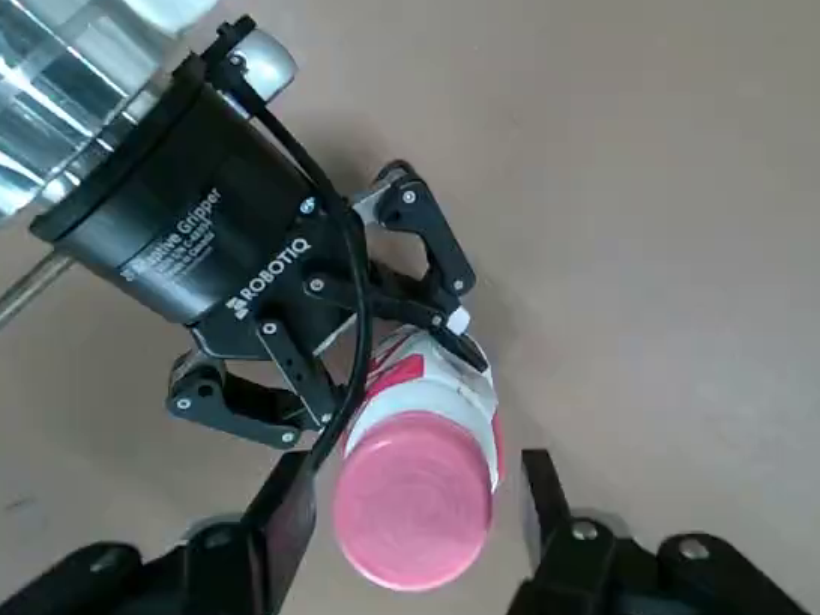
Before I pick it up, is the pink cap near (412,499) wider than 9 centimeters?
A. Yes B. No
B
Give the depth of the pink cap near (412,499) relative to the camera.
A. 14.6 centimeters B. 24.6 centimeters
A
